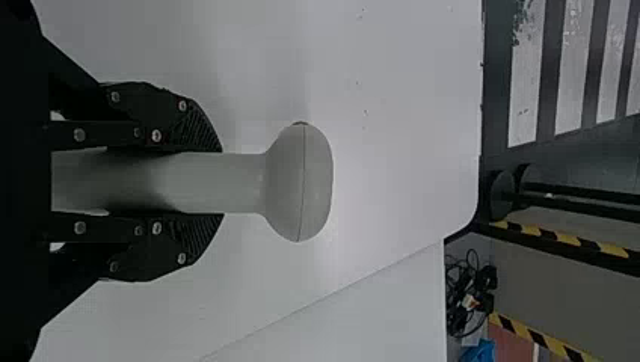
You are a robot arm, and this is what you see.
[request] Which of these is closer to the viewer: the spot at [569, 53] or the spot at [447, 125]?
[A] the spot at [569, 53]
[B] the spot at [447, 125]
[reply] [B]
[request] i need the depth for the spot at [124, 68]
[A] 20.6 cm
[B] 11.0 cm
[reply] [A]
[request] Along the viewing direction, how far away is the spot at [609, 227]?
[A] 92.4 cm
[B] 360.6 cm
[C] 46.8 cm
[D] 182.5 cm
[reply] [D]
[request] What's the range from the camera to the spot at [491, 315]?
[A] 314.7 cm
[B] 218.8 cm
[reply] [B]
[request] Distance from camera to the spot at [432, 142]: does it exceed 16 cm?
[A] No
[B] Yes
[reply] [B]
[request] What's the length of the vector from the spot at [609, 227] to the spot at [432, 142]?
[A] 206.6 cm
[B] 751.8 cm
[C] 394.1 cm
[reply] [A]
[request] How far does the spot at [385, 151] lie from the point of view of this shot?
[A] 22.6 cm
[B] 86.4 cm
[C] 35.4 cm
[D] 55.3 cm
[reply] [C]
